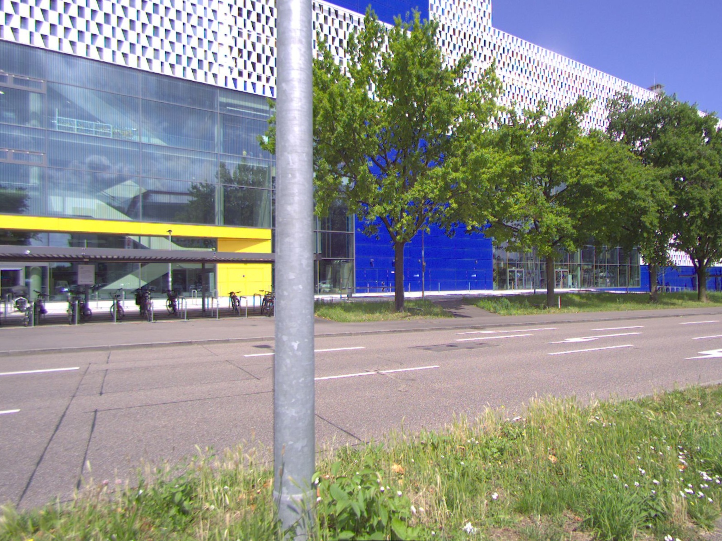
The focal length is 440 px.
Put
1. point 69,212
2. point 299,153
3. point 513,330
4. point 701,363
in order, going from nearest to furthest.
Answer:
point 299,153, point 701,363, point 513,330, point 69,212

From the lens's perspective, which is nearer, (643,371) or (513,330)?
(643,371)

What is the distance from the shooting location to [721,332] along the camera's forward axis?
1301 cm

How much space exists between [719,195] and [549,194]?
1128cm

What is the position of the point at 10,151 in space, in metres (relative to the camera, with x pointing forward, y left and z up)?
(27.79, 20.97, 6.88)

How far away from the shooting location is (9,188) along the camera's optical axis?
2748 centimetres

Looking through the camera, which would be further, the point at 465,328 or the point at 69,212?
the point at 69,212

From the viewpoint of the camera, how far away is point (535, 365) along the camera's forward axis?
7.80 meters

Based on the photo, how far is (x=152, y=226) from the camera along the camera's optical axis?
31322 mm

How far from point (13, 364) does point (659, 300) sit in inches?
1519

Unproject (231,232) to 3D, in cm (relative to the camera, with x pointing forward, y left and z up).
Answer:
(3392, 967, 275)

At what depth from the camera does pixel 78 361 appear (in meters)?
9.15

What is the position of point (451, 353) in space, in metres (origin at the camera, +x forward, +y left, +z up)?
(9.39, -1.93, -1.71)

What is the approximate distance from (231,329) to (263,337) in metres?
1.71

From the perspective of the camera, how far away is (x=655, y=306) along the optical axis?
92.4 feet

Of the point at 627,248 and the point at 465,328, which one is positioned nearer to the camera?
the point at 465,328

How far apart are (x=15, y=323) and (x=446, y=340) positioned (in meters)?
14.8

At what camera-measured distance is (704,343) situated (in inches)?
411

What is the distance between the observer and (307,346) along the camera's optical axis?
11027 mm

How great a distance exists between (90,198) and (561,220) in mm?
29023

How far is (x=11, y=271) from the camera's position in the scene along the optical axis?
92.4 feet

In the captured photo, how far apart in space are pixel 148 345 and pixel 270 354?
14.0ft

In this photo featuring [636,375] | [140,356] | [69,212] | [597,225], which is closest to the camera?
[636,375]
